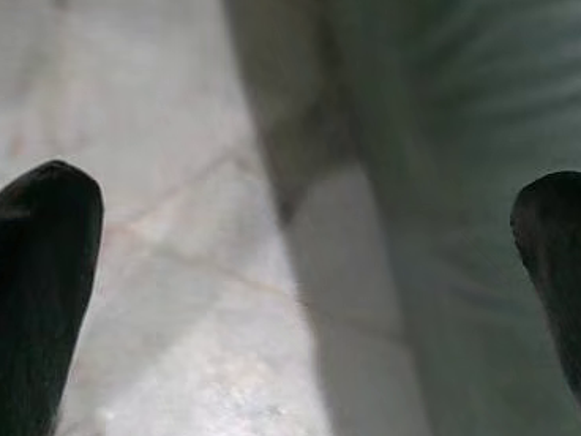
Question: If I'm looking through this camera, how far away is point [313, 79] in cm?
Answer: about 73.8cm

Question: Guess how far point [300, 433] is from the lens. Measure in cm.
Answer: about 71.8cm

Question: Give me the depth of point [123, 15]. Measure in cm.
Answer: about 67.1cm

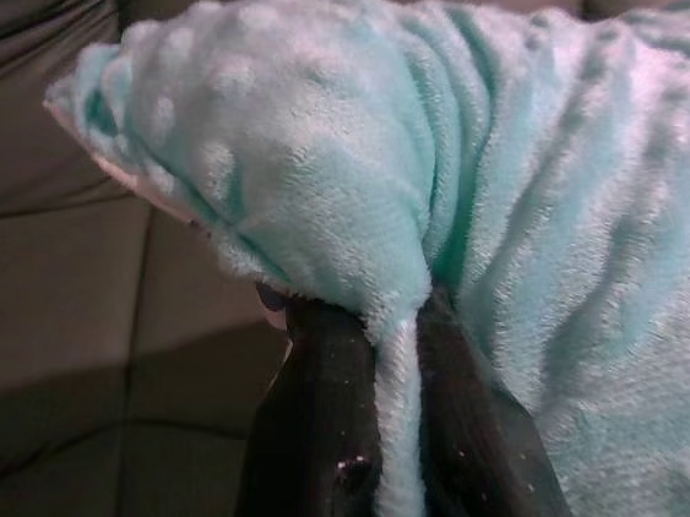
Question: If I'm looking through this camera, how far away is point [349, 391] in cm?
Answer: about 6.4cm

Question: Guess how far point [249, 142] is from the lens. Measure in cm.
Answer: about 8.3cm

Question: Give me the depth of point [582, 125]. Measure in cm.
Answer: about 10.2cm

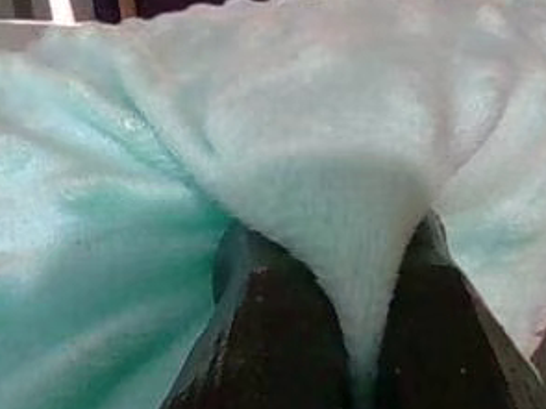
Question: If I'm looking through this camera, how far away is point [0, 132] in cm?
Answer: about 12.1cm

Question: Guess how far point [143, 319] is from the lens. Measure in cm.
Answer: about 9.9cm

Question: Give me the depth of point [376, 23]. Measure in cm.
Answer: about 12.9cm

